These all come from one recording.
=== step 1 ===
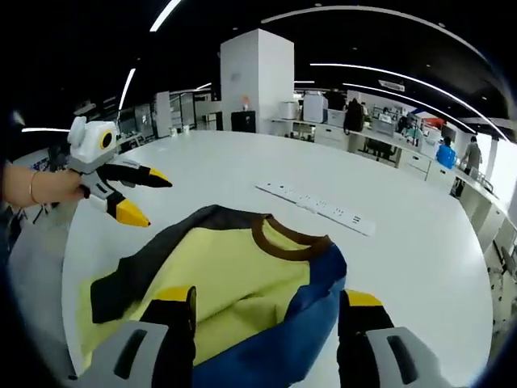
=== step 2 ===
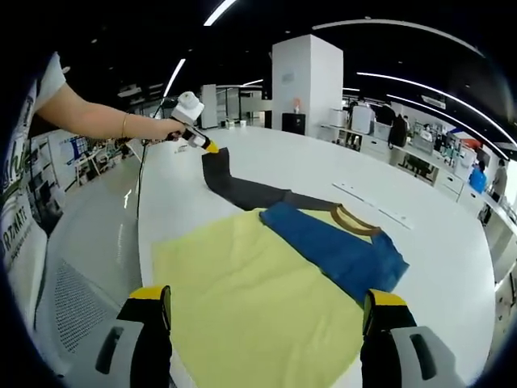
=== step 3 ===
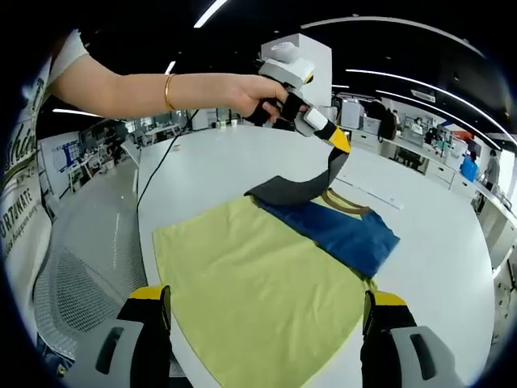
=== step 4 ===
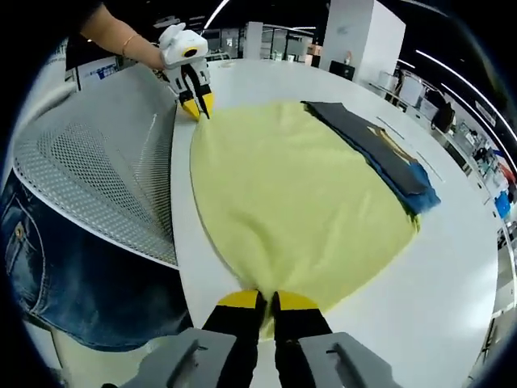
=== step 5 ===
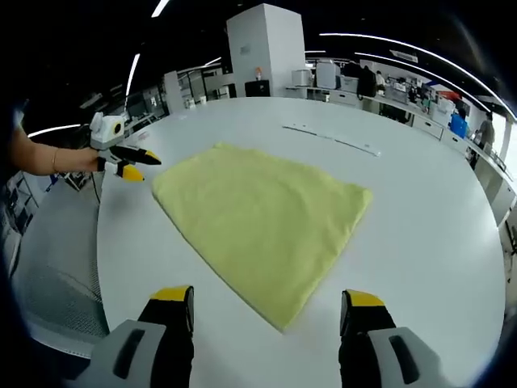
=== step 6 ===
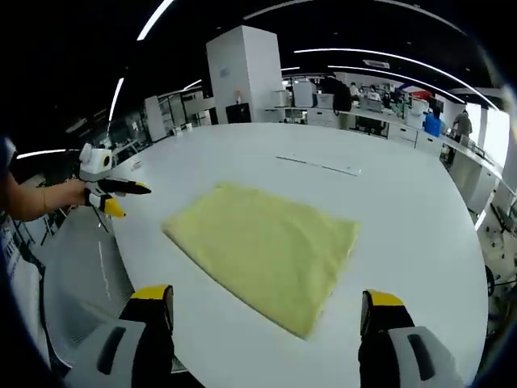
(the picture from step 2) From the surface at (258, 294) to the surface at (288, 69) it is 3387 mm.
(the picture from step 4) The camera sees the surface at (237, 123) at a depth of 258 mm.
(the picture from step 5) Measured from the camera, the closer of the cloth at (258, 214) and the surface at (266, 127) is the cloth at (258, 214).
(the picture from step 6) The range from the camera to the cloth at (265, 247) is 281 mm.
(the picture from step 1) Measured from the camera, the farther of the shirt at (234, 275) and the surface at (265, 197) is the surface at (265, 197).
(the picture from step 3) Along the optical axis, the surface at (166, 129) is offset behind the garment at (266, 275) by 3836 mm.
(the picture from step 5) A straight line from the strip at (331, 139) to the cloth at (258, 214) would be 309 mm long.
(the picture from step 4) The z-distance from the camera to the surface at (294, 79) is 552 mm.
